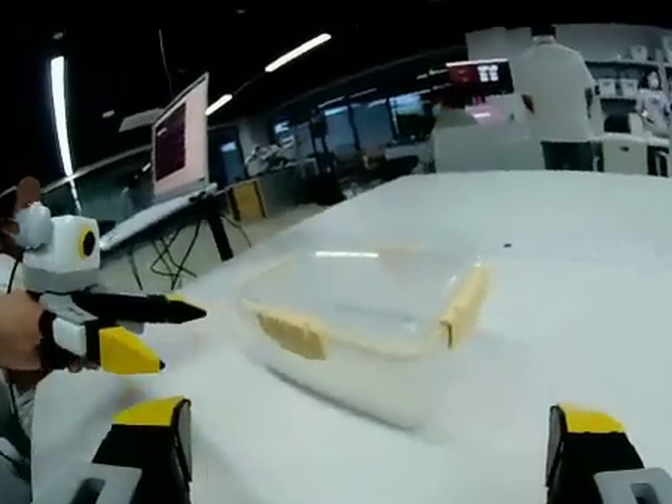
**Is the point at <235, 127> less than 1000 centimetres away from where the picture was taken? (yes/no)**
yes

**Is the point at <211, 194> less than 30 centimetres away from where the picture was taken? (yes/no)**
no

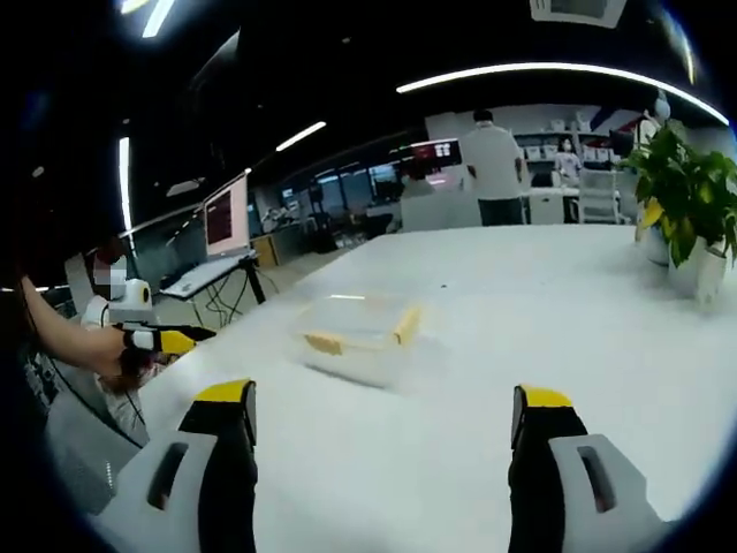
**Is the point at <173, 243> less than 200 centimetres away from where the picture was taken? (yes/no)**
no

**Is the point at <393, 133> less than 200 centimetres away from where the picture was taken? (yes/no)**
no

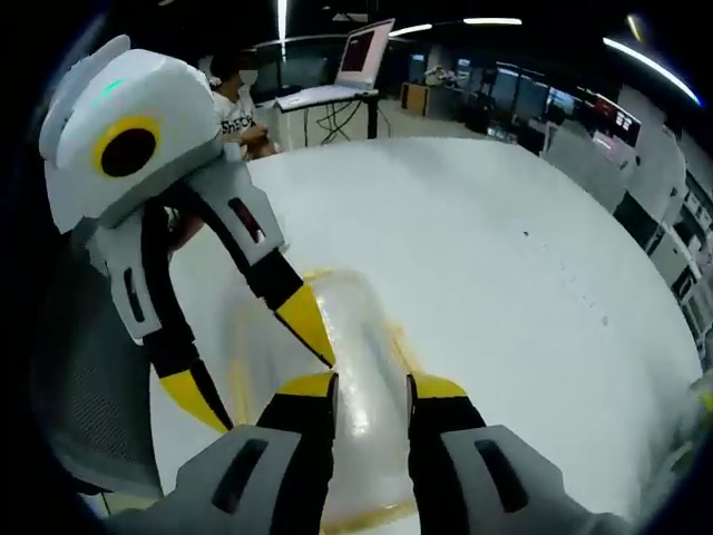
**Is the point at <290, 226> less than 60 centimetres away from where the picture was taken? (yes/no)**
yes

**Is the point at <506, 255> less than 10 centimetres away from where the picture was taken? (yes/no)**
no

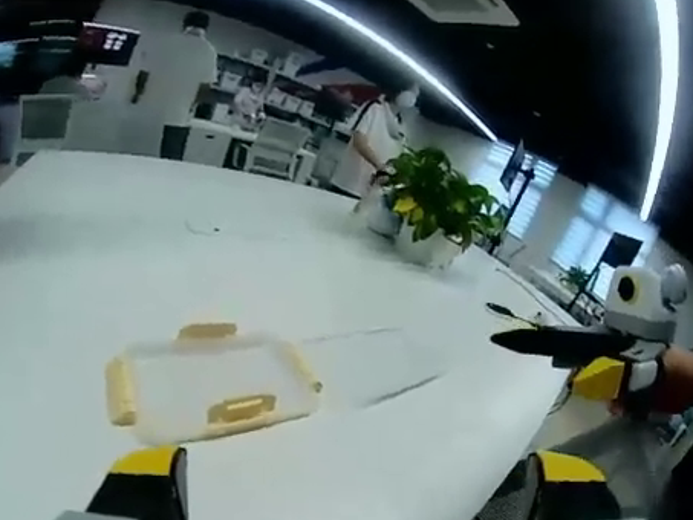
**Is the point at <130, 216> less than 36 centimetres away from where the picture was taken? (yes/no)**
no

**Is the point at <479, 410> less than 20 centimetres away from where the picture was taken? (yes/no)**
no

